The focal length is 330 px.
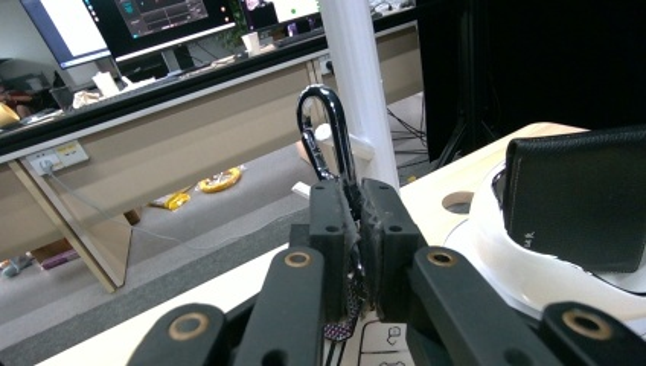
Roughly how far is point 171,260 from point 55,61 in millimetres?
3281

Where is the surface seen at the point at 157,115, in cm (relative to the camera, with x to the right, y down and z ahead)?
(-66.5, -27.4, 132.4)

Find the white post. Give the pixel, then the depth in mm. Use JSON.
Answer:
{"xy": [358, 75], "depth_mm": 138}

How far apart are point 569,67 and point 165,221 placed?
2077 millimetres

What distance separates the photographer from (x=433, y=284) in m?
0.064

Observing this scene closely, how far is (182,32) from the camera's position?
167.1 centimetres

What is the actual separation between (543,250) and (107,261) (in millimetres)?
1712

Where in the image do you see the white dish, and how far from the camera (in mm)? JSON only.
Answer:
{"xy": [503, 252], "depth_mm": 226}

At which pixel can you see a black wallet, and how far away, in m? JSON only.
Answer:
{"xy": [582, 202], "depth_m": 0.226}

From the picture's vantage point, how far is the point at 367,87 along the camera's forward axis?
14.4 centimetres

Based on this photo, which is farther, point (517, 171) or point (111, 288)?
point (111, 288)

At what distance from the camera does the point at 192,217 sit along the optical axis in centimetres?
196.4

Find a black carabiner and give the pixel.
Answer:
(323, 133)

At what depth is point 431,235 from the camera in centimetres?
37.6

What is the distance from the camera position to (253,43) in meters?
1.583

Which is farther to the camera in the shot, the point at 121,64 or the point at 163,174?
the point at 121,64

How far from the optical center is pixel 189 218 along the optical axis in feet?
6.434

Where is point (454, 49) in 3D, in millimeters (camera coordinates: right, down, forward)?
(555, -564, 1388)

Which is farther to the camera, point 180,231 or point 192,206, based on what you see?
point 192,206

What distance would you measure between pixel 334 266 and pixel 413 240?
0.020m

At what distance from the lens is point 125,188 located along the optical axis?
1386mm
